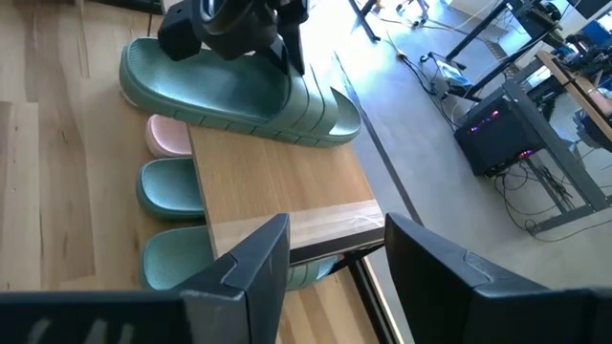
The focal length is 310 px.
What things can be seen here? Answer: Green and pink footwear, a wooden rack, black robot grippers, a dark computer-like case, cables and desk frames on a grey floor.
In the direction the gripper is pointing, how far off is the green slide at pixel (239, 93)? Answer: 0.229 m
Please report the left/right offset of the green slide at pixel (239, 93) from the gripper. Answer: Left 0.085 m
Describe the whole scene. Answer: A black gripper at the top is at a green slide-style shoe over a wooden rack, while the camera's own black jaws show at the bottom. More green footwear and a pink piece sit beside and below the rack's top board. In the background, a grey floor holds desk frames, tangled cables and a dark case with small glowing lights.
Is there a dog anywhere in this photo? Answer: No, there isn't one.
